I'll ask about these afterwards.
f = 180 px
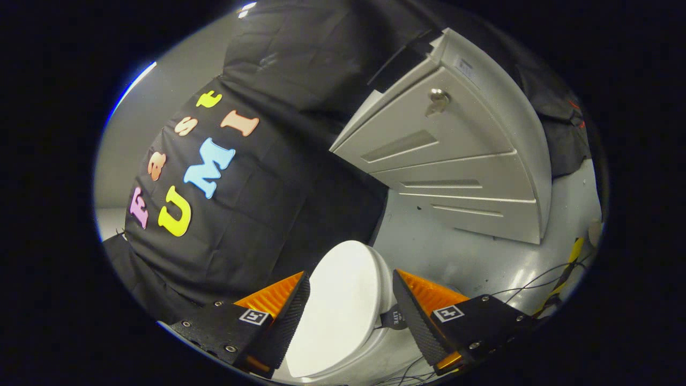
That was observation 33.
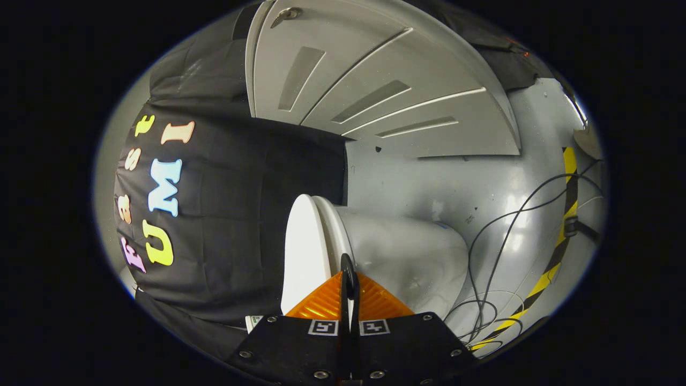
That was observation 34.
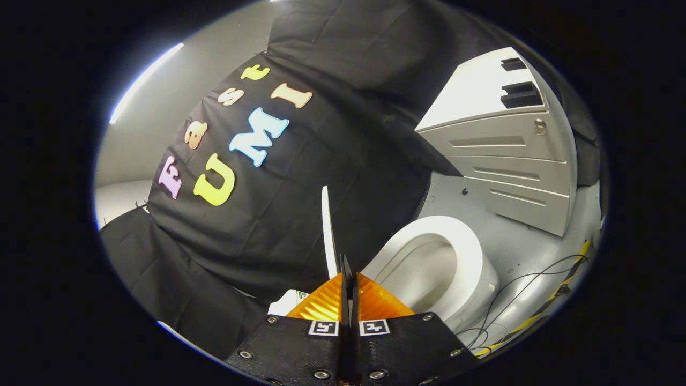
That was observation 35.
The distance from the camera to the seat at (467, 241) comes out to 274 mm.
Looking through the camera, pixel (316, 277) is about 993 mm away.
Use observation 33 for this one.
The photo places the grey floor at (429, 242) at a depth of 633 mm.
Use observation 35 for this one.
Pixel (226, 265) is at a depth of 878 mm.
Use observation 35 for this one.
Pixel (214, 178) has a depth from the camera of 886 mm.
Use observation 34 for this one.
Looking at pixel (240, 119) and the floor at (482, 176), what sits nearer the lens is the floor at (482, 176).
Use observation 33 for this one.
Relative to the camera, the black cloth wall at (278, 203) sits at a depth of 942 mm.
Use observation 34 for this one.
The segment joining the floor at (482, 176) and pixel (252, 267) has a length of 1103 mm.
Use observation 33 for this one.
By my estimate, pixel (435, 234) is 621 mm from the camera.
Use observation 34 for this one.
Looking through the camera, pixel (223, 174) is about 779 mm away.
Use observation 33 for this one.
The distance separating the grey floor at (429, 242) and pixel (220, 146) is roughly 1312 mm.
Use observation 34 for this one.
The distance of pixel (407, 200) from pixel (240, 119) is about 1044 mm.
